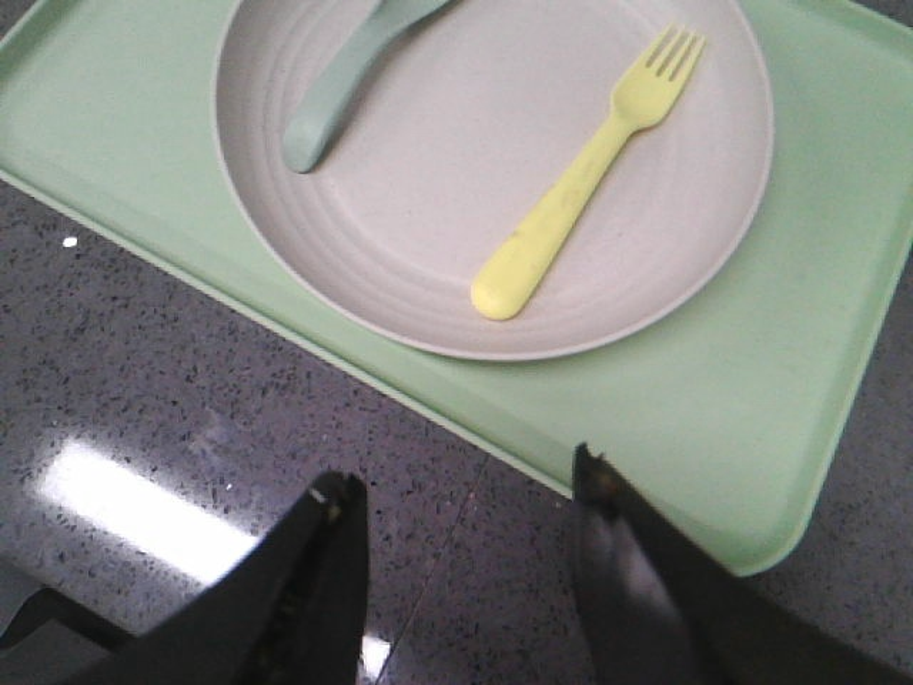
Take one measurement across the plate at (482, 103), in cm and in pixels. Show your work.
True span ≈ 20.9 cm
Opposite edges: (228, 180), (766, 180)
Span in the image = 766 − 228 = 538 px
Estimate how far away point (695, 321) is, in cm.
29.1
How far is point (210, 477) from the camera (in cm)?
26.7
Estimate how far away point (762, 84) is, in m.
0.292
